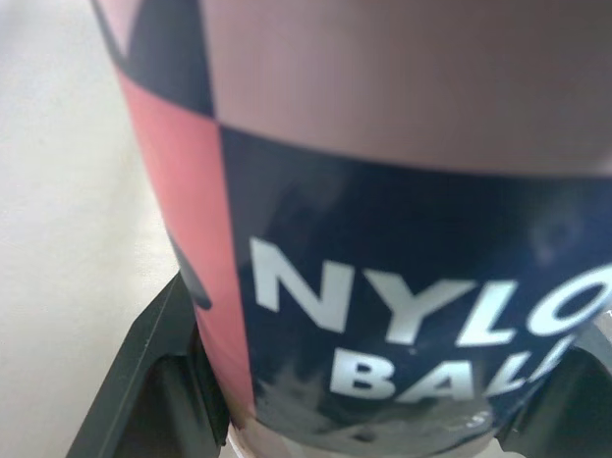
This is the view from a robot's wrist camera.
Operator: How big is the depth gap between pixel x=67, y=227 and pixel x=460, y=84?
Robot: 9.0 cm.
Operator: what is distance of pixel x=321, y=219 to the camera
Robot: 4.1 cm.
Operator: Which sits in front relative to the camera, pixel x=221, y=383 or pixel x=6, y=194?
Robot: Pixel x=221, y=383.
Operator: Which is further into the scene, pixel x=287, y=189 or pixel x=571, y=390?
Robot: Pixel x=571, y=390.
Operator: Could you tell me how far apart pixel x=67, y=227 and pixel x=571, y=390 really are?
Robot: 13.5 cm.
